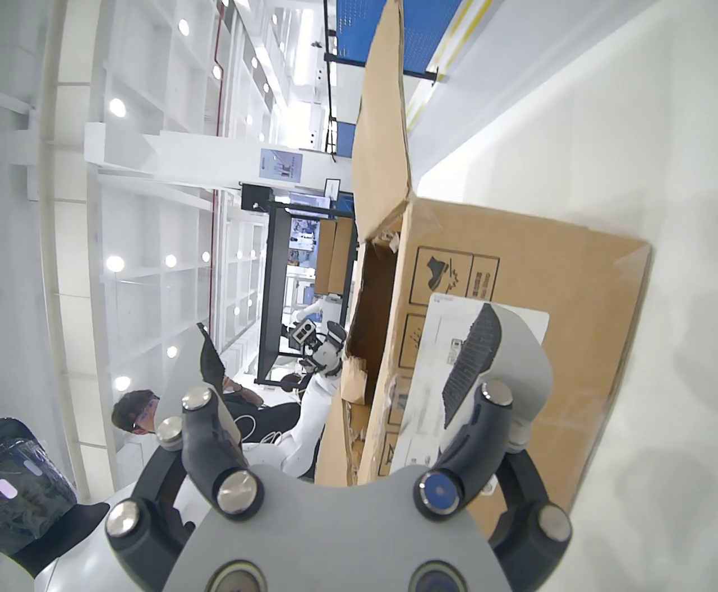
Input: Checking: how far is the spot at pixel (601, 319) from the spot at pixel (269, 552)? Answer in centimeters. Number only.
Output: 21.4
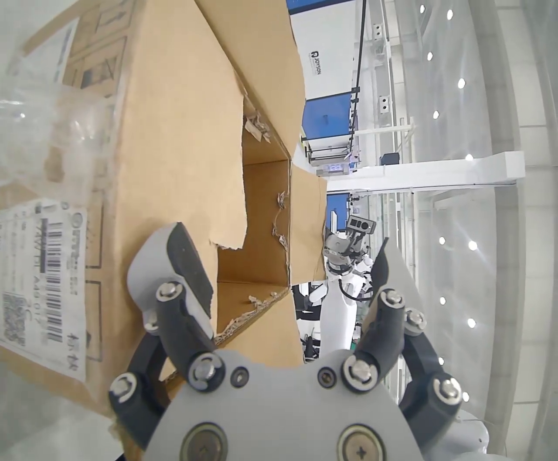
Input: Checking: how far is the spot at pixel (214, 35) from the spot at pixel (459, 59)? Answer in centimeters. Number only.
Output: 691.4
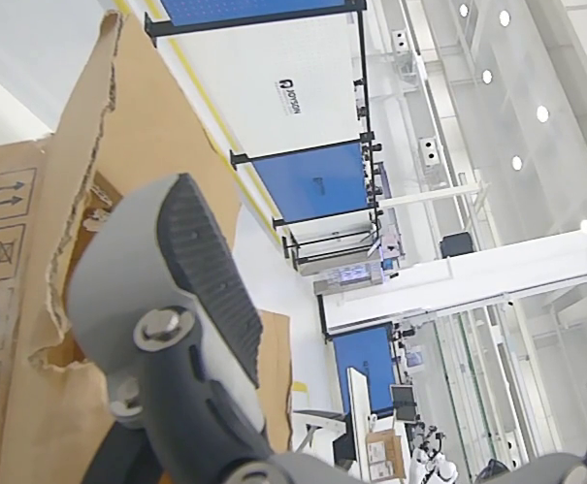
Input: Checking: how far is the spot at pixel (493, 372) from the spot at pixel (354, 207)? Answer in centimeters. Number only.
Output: 419.7
